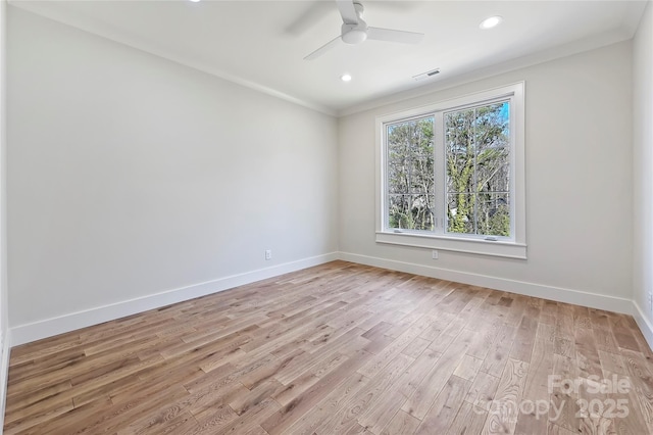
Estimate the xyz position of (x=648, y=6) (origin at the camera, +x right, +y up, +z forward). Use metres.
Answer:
(2.49, 1.63, 2.15)

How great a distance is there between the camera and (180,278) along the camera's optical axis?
123 inches

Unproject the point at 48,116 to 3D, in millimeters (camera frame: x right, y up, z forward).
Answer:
(-2329, 842, 2324)

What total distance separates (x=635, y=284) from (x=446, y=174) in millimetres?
2165

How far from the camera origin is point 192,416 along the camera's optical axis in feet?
4.81

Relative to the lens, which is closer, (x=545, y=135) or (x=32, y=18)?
(x=32, y=18)

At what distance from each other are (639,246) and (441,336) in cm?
197

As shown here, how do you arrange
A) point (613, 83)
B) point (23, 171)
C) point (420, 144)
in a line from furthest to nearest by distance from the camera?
point (420, 144), point (613, 83), point (23, 171)

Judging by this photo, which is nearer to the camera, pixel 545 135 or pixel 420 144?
pixel 545 135

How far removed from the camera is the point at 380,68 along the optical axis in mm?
3404

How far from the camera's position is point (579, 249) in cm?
291

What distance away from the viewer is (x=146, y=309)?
9.34ft

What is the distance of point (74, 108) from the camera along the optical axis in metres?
2.44

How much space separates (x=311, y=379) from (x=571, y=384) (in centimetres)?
158

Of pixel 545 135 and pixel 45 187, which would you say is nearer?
pixel 45 187

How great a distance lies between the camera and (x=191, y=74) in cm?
317

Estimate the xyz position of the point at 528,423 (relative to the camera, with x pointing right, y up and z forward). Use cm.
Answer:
(101, -103, 139)

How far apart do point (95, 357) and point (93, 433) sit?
0.86 m

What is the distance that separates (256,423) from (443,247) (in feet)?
10.7

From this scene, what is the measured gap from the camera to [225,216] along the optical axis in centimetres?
354

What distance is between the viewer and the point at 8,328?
2.13 meters

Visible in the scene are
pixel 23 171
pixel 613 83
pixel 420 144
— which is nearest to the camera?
pixel 23 171

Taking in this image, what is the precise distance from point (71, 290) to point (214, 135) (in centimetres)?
209
